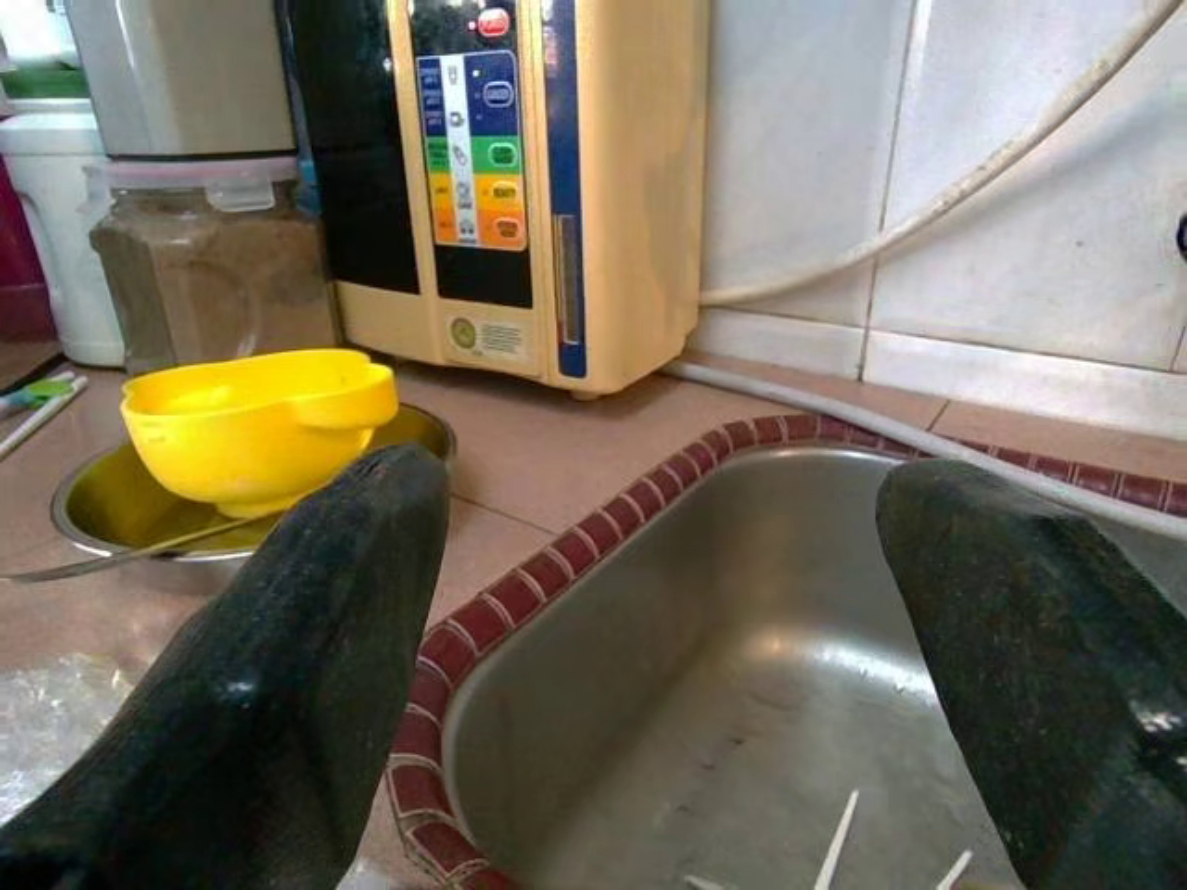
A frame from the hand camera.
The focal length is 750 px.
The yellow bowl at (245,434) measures 0.102 m across.
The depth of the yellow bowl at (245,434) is 0.289 m.
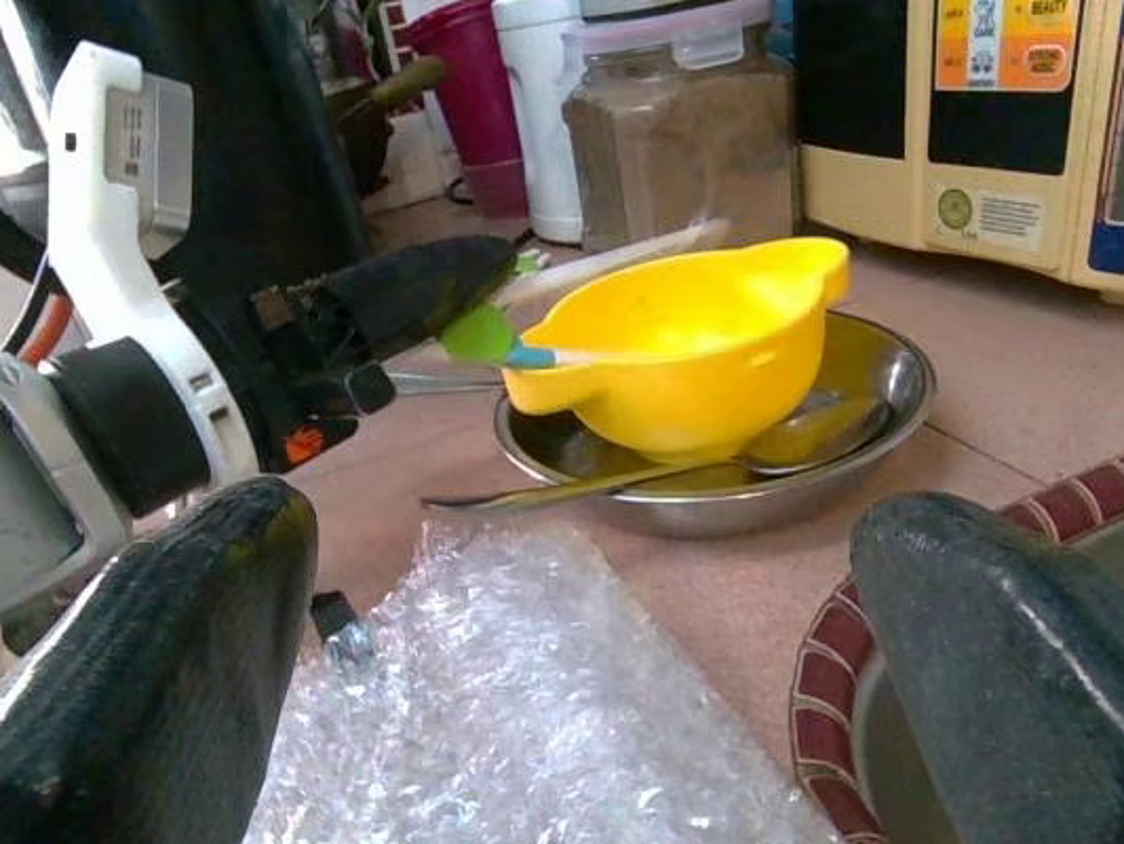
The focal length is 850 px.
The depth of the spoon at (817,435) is 0.296 m.
